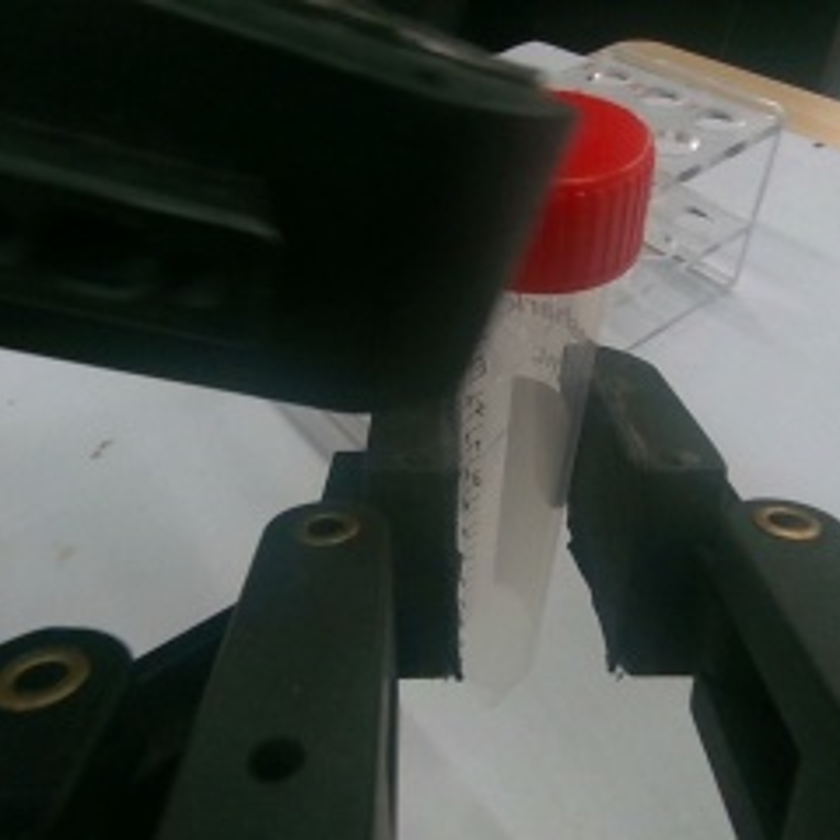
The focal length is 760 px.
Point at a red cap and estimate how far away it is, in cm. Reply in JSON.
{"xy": [589, 236], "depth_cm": 6.4}
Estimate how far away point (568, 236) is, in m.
0.06
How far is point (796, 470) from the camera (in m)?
0.24
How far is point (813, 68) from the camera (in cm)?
131.8
